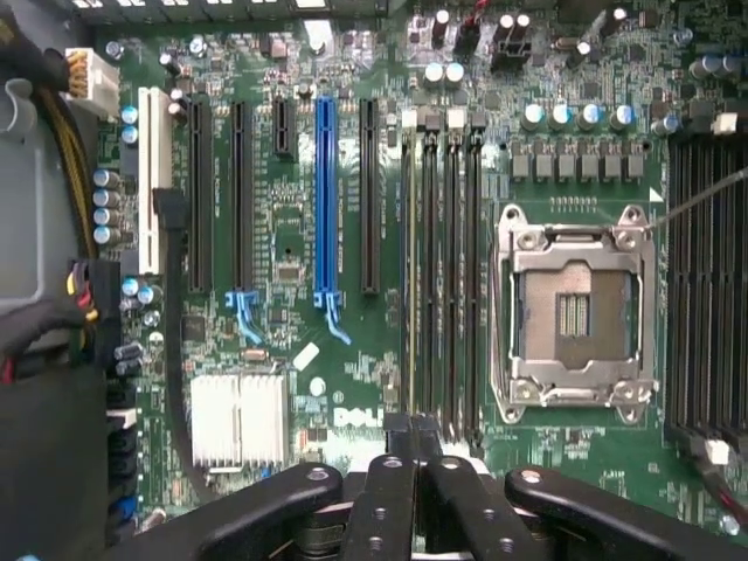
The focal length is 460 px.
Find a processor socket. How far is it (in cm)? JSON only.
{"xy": [573, 285], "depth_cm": 21.6}
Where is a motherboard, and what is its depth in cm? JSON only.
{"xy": [427, 189], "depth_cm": 21.9}
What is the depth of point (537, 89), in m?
0.22
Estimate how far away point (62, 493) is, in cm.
17.8
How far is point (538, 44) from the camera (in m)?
0.22
